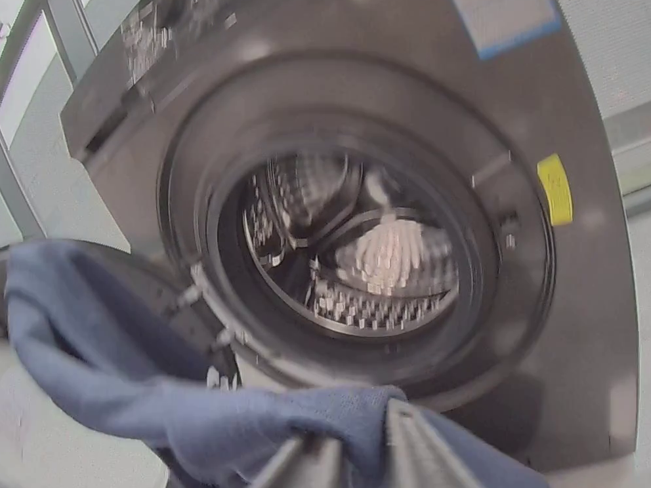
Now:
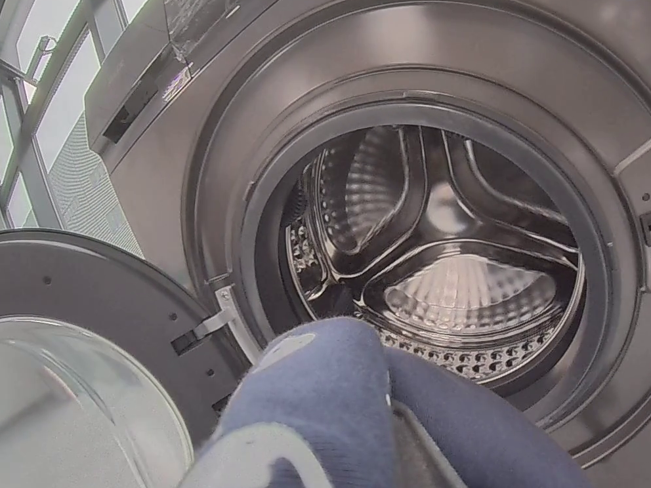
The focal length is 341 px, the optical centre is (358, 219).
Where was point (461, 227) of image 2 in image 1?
[395, 201]
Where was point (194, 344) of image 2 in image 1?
[177, 312]
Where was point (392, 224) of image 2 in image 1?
[338, 196]
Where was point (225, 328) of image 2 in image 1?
[200, 297]
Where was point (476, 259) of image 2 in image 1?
[413, 224]
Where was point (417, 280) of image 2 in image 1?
[364, 242]
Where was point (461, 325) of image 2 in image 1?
[402, 279]
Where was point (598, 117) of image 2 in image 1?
[457, 146]
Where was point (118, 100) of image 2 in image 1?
[95, 122]
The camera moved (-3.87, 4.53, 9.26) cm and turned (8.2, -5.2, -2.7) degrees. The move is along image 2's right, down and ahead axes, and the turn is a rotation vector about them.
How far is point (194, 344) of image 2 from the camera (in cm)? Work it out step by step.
In image 1: (177, 312)
Lens distortion: too large to triangulate
Depth: about 31.1 cm
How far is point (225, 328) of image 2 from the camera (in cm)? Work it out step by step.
In image 1: (200, 297)
Lens distortion: too large to triangulate
Depth: about 35.0 cm
